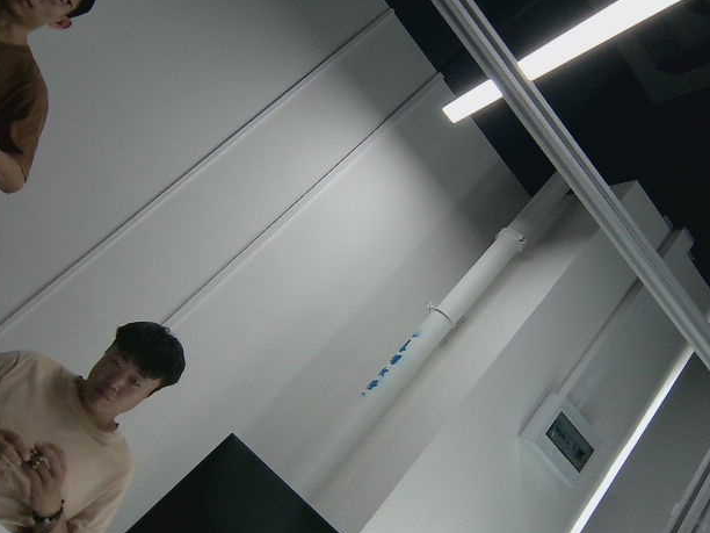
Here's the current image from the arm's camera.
Q1. So how far away from us is the spot at (x=587, y=390) in this picture, in m?
A1. 2.27 m

Q2. How far does the spot at (x=222, y=463) lie from the point of view of this shot, in m?
A2. 0.64 m

Q3. distance from camera to the spot at (x=362, y=451), in m?
A3. 2.28 m

Q4. The spot at (x=498, y=431) is how far from the camera, in m?
A4. 2.13 m

Q5. The spot at (x=453, y=345) closer than 1.1 m to the lens? Reply YES or NO.
A5. NO

Q6. What's the range from the camera to the spot at (x=251, y=422), in m?
A6. 2.47 m

Q7. Estimate the true distance between the spot at (x=453, y=345) and the spot at (x=498, y=431). Use m.
A7. 0.46 m

Q8. Give the 3D distance separating the spot at (x=222, y=463) and the spot at (x=671, y=173). Use m.
A8. 2.68 m

